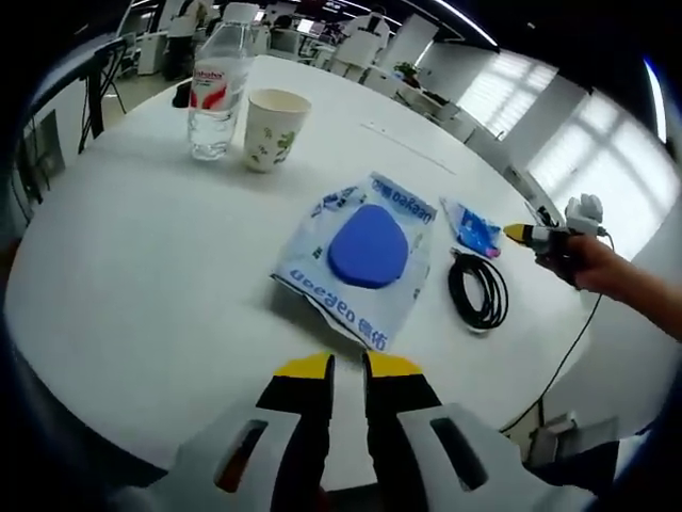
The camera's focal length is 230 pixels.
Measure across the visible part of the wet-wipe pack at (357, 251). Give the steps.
True size ≈ 13.1 cm
Edge pixels: (304, 219), (420, 289)
Size in the image = sqrt((420 - 304)^2 + (289 - 219)^2) = 135 px
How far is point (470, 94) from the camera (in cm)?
311.9
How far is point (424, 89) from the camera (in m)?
2.85
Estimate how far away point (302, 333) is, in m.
0.16
